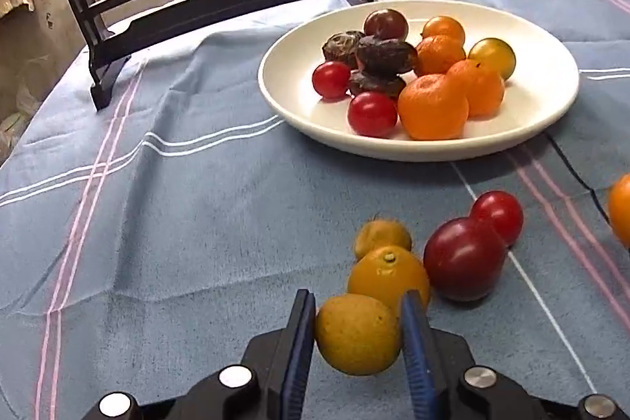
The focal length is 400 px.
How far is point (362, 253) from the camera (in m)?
0.19
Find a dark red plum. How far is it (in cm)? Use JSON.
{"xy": [463, 258], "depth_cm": 16.6}
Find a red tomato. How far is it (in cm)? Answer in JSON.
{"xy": [499, 216], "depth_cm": 19.0}
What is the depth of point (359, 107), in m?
0.25
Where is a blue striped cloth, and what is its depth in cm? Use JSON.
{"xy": [167, 232], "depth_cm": 23.3}
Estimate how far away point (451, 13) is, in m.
0.37
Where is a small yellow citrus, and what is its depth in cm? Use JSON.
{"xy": [356, 334], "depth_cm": 10.6}
